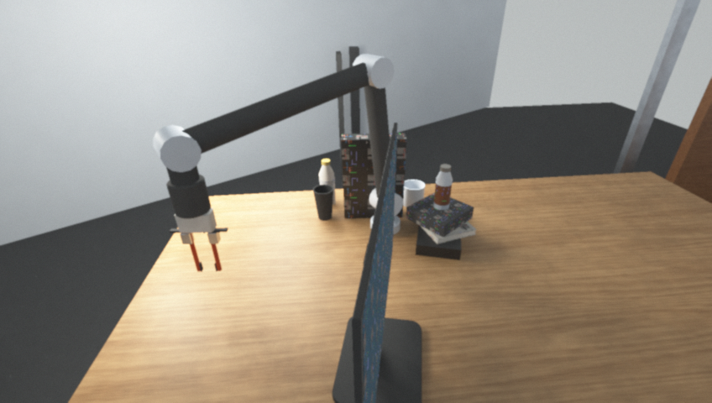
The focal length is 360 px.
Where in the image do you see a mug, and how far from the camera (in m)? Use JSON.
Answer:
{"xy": [413, 194], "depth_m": 1.260}

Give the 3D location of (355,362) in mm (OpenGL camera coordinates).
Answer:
(0, -149, -332)

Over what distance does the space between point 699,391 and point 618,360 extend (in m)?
0.130

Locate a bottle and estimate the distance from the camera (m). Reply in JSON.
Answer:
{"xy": [442, 188], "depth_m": 1.049}

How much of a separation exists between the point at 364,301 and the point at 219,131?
0.542 meters

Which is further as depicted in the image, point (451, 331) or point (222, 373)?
point (451, 331)

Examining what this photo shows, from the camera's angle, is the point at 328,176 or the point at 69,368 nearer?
the point at 328,176

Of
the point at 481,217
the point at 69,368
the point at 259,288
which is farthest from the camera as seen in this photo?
the point at 69,368

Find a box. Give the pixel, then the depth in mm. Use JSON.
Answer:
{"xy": [439, 217], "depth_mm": 1047}

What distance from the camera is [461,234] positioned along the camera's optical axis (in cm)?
105.6

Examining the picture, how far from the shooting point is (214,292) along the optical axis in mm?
936

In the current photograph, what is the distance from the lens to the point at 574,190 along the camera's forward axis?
54.52 inches

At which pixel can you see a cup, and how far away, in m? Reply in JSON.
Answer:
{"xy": [324, 201], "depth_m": 1.182}

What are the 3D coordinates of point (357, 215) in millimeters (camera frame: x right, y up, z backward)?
(4, -48, -1230)

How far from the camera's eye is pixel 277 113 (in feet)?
2.549

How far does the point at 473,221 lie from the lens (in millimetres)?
1208

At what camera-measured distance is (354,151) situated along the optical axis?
111.4cm

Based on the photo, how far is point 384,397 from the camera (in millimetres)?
672

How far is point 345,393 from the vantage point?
68.0cm

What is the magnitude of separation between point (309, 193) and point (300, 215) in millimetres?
162

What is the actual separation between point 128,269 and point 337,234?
1.980 m
